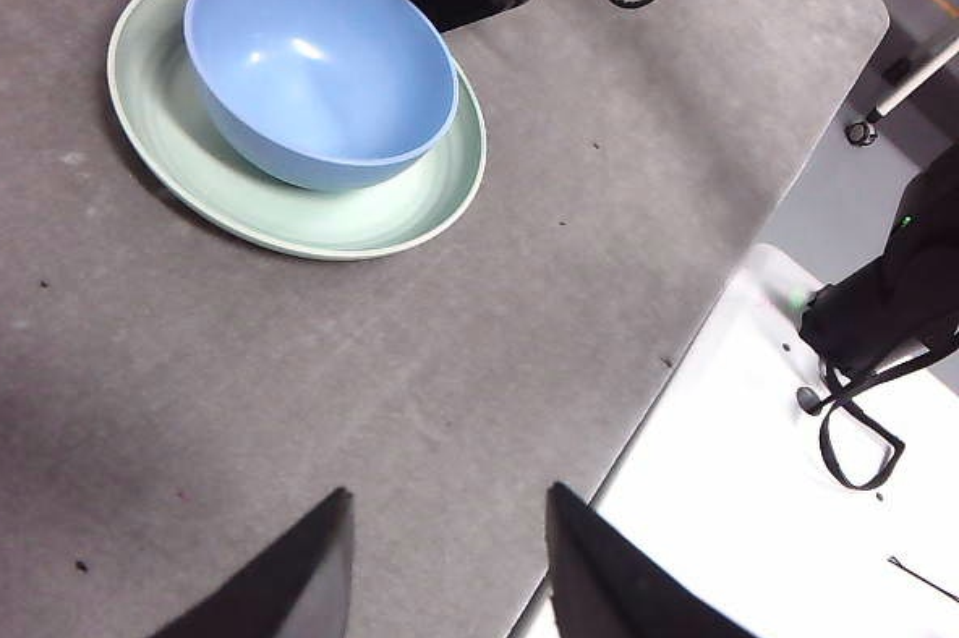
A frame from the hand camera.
Relative to the gripper, the bowl near <319, 63> is on the left.
Along where the gripper points, the separation between its tips and the bowl near <319, 63> is 35 centimetres.
The tool-frame vertical offset from the gripper line to the bowl near <319, 63> comes out to 7 centimetres up.
